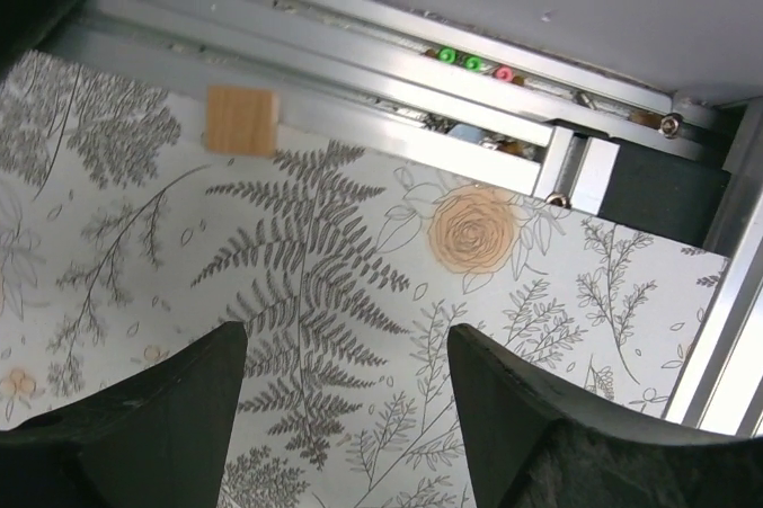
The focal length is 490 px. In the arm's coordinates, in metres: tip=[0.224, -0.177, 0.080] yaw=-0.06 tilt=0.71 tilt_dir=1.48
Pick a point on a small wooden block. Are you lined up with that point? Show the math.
Small wooden block: pixel (242, 107)
Where the gripper would land if lowered vertically: (343, 287)
Offset right in the image ~ -0.038 m
Offset up in the image ~ 0.076 m
Image right, in the arm's axes = (cos(yaw), sin(yaw)) = (cos(-0.06), sin(-0.06)) = (0.998, -0.060)
Image up, in the arm's axes = (-sin(yaw), cos(yaw)) = (0.060, 0.998)
Move = offset right * image right + offset up * image up = -0.038 * (0.998, -0.060) + 0.076 * (0.060, 0.998) = (-0.033, 0.078) m
Target = tip + move = (0.224, -0.177) + (-0.033, 0.078) = (0.191, -0.099) m
Length of the move = sqrt((-0.033)**2 + 0.078**2) = 0.085 m
Lined up (within 0.02 m)? 0.085 >= 0.02, so no
